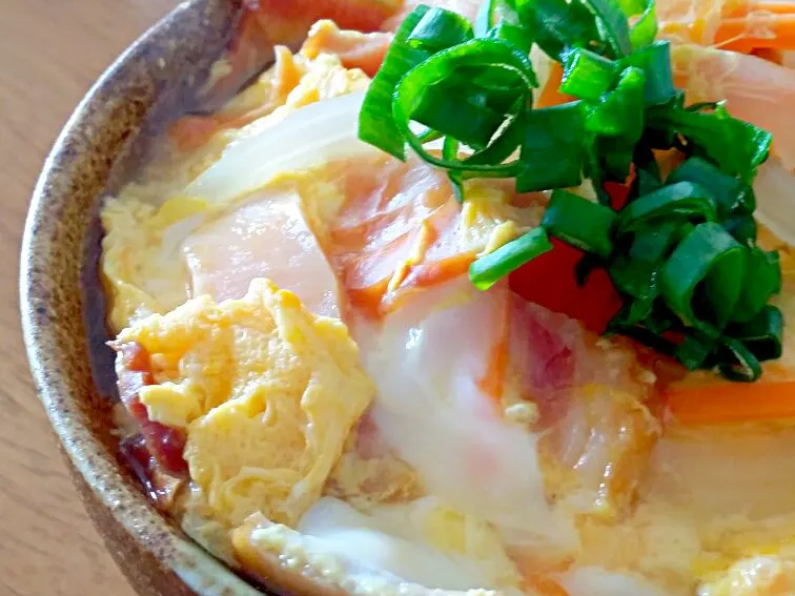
Q: What's the camera's distance to the sliced onion at <459, 413>?
A: Around 26.2 centimetres.
Q: Can you tell how far the slice of ham at <261, 253> is from the camera?
A: I'd estimate 28.0 centimetres.
Q: Taking depth into account, what's the distance between the slice of ham at <261, 253> and the cooked egg at <253, 396>?
A: Close to 2.7 centimetres.
Q: Need depth of the surface at <405, 260> from the camera.
A: Looks like 27.4 centimetres.
Q: Which has the larger depth value, the cooked egg at <253, 396> or the surface at <24, 551>?
A: The more distant is the surface at <24, 551>.
Q: what is distance of the chopped green onion at <608, 147> to the camera
A: Around 27.2 centimetres.
